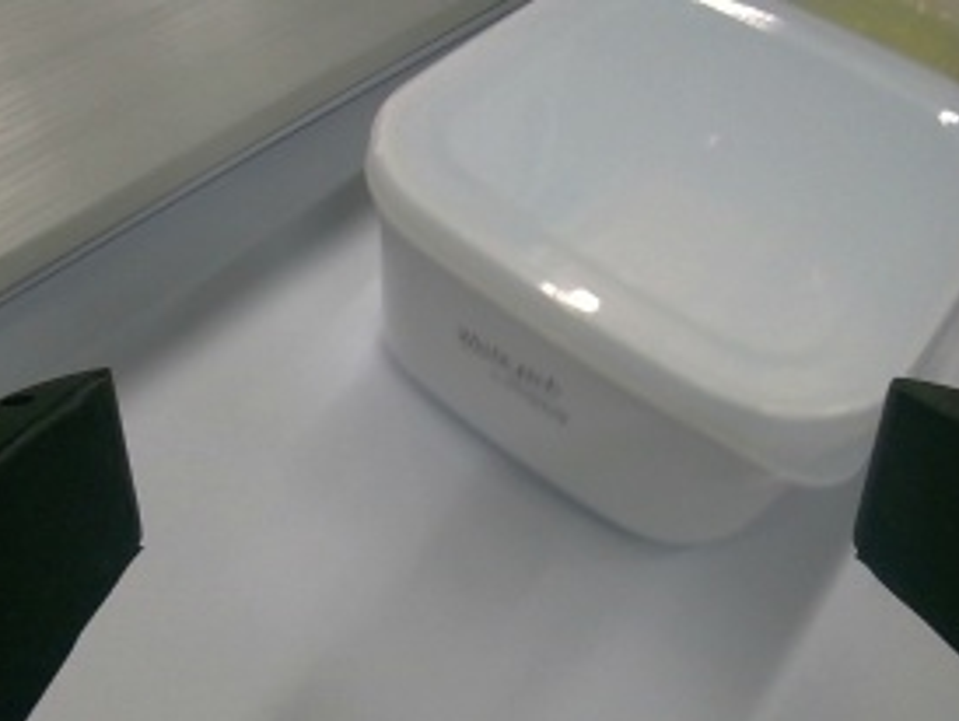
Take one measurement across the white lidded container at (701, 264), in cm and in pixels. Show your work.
Actual size ≈ 10.7 cm
Edges: (403, 84), (905, 371)
Size in the image = sqrt((905 - 403)^2 + (371 - 84)^2) = 578 px
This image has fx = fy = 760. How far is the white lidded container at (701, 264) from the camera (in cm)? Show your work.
Depth = focal length * actual size / size in the image = 760 * 10.7 / 578 = 14.1 cm
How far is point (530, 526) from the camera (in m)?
0.177
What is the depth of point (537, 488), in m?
0.182
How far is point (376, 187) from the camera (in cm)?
14.3
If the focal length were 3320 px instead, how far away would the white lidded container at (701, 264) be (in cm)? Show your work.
Depth = focal length * actual size / size in the image = 3320 * 10.7 / 578 = 61.5 cm
